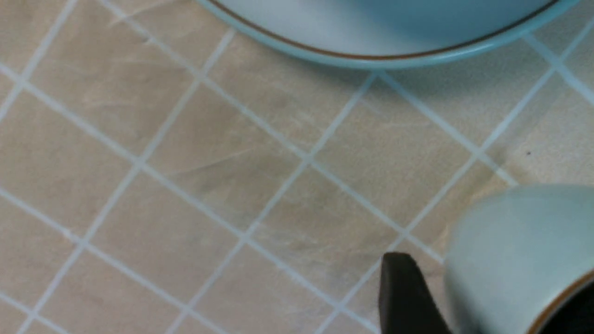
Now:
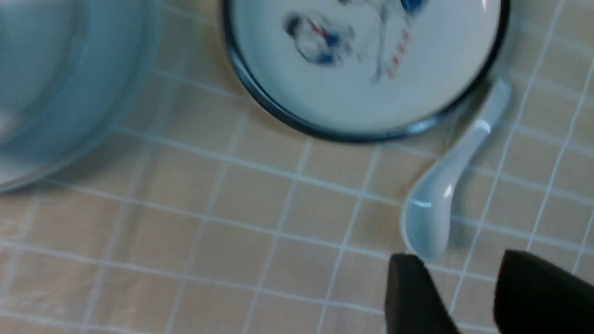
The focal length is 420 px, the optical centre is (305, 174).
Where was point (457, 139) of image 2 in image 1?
out of view
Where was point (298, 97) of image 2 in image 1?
out of view
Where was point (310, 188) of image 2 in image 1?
out of view
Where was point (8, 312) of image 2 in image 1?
[240, 241]
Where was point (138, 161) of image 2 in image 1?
[519, 96]
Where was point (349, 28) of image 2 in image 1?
out of view
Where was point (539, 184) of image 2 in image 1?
out of view
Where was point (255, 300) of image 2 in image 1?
out of view
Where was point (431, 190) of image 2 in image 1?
out of view
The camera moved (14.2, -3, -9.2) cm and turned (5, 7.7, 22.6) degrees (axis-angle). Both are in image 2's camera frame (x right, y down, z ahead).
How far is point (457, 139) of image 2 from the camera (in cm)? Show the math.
Match in image 1: out of view, so can't triangulate
Depth: about 30.0 cm
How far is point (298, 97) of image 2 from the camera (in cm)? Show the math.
Match in image 1: out of view, so can't triangulate
Depth: about 26.4 cm
